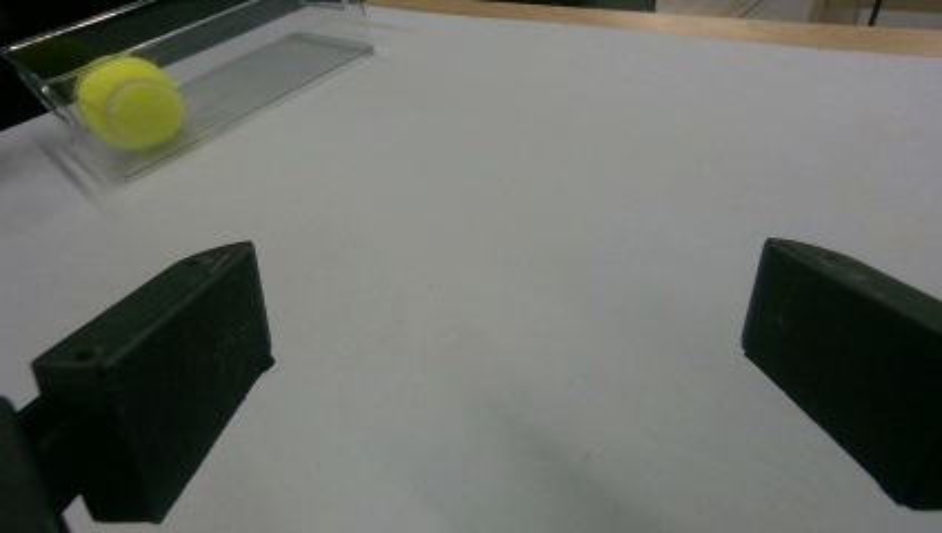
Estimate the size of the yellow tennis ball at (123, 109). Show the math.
Actual size ~ 6.5 cm
Edges: (97, 135), (162, 71)
Size in pixels = sqrt((162 - 97)**2 + (135 - 71)**2) = 91 px
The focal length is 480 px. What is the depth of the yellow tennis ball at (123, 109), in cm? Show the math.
Distance from the camera = focal length * actual size / size in pixels = 480 * 6.5 / 91 = 34.3 cm
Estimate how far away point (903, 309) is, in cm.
6.2
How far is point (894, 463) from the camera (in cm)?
6.4
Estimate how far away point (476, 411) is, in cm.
17.5
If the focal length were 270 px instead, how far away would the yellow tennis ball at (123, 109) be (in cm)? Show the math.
Distance from the camera = focal length * actual size / size in pixels = 270 * 6.5 / 91 = 19.3 cm
